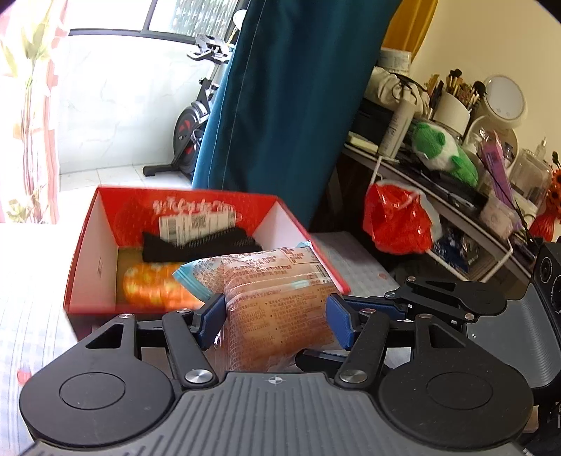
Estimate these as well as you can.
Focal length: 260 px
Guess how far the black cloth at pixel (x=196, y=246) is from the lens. 0.412 m, roughly.
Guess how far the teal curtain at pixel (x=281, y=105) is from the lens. 0.449 m, roughly.
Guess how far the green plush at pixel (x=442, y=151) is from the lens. 0.488 m, roughly.
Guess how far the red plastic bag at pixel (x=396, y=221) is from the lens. 0.463 m, roughly.
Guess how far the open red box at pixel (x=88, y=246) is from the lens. 0.244 m, roughly.
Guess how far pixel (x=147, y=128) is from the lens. 1.677 m, roughly.
